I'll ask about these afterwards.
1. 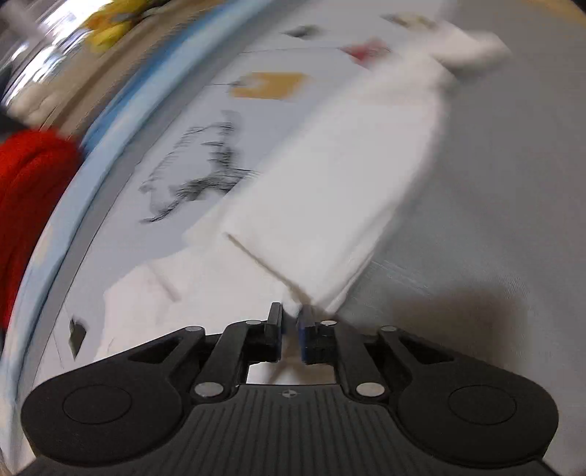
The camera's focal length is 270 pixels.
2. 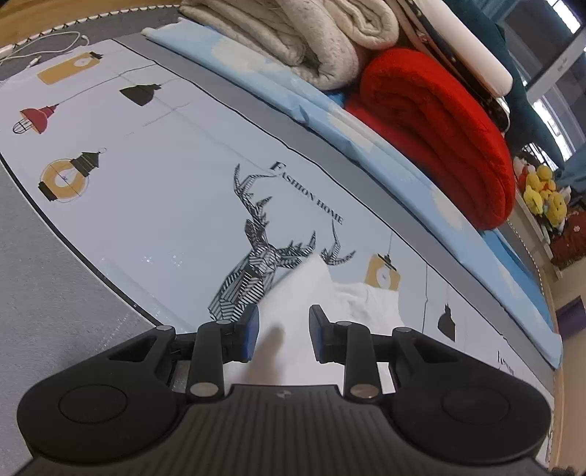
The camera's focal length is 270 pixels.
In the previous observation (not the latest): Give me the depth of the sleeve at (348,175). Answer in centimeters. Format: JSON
{"answer_cm": 20}
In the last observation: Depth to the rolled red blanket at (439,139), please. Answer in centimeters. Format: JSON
{"answer_cm": 55}
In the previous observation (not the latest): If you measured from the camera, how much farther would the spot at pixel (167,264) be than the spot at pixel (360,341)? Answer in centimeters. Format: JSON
{"answer_cm": 14}
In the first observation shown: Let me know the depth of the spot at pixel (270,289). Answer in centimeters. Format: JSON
{"answer_cm": 16}
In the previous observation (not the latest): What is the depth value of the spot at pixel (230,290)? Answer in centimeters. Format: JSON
{"answer_cm": 18}
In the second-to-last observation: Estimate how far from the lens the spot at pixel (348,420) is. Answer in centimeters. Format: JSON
{"answer_cm": 5}
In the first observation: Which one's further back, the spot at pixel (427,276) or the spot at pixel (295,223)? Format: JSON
{"answer": "spot at pixel (295,223)"}
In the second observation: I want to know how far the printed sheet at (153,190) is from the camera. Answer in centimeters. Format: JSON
{"answer_cm": 26}
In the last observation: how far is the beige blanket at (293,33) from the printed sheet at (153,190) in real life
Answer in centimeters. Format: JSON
{"answer_cm": 53}
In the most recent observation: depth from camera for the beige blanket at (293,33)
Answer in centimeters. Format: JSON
{"answer_cm": 50}
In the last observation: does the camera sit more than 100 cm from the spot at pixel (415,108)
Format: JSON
{"answer": false}
